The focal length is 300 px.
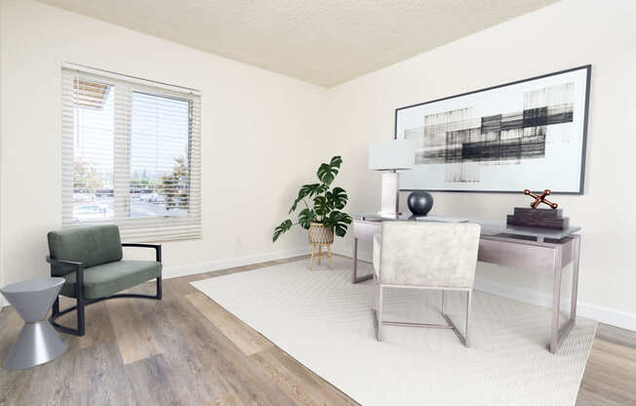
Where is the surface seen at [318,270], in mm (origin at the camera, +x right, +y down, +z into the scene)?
(6, 821, 3662)

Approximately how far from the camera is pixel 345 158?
447 cm

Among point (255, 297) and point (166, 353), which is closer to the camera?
point (166, 353)

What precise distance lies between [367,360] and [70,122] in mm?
3188

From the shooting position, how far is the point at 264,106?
407cm

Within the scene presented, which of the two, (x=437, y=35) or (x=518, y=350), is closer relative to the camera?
(x=518, y=350)

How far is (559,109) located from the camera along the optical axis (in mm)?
2512

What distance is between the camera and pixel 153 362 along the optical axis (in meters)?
1.74

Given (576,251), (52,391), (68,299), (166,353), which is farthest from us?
(68,299)

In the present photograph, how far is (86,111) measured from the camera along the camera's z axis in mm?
2855

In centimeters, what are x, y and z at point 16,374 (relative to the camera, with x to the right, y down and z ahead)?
(-159, 90, 159)

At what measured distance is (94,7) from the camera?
265 centimetres

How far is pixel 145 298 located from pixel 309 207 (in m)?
2.46

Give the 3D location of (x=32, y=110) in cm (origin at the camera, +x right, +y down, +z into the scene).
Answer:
(-242, -78, 257)

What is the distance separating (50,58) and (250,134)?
1.99 m

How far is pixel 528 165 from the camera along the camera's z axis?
106 inches

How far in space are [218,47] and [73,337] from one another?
3.03 m

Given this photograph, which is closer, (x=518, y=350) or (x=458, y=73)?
(x=518, y=350)

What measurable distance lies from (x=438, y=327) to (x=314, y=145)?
3.23m

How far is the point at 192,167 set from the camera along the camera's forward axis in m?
3.51

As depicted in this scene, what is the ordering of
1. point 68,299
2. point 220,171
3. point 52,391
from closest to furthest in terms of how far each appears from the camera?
point 52,391 < point 68,299 < point 220,171

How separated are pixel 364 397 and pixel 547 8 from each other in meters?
3.27

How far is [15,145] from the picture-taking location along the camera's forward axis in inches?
98.7
